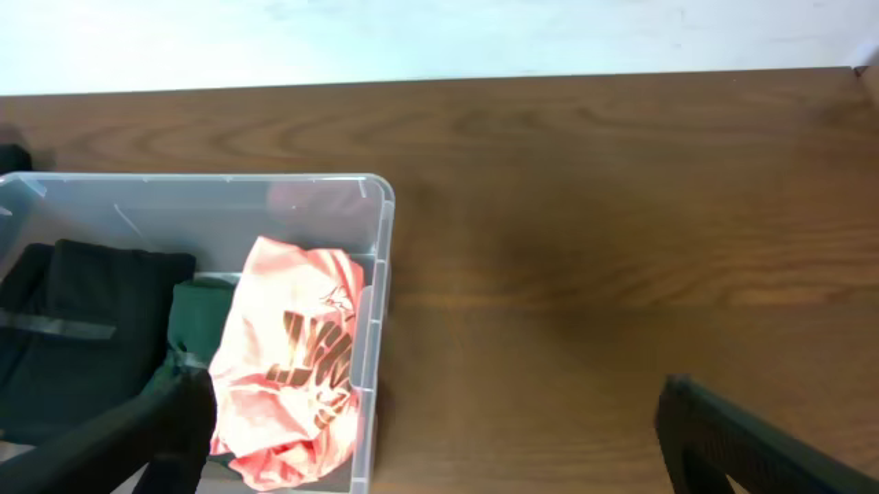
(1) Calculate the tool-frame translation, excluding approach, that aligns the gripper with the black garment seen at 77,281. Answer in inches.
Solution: 12.8 inches left, 4.9 inches down.
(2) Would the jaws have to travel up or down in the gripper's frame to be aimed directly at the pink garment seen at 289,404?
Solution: Down.
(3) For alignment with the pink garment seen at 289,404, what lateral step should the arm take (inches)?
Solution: 4.9 inches left.
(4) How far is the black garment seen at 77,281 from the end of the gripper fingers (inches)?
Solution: 17.4 inches.
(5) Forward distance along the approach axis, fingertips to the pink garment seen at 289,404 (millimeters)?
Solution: 210 millimeters.
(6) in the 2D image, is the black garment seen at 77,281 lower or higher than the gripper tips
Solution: Higher.
